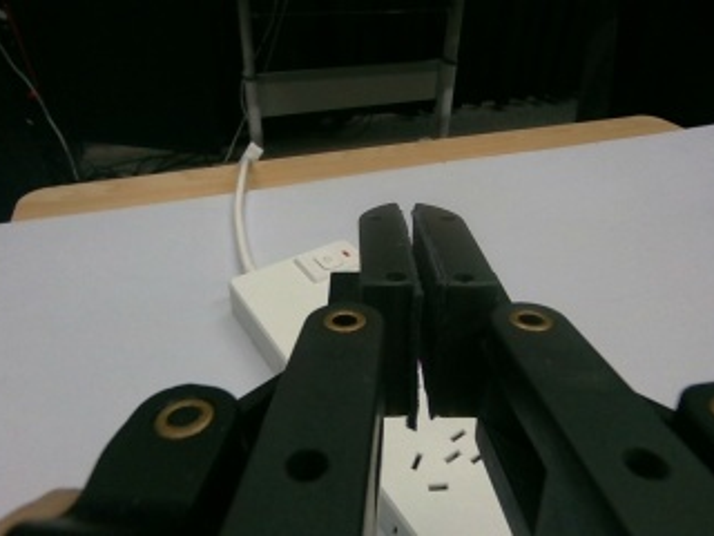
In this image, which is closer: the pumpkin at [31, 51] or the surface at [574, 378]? no pumpkin in view
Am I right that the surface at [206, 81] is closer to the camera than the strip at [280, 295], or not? no
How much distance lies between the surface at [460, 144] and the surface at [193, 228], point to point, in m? 0.335 m
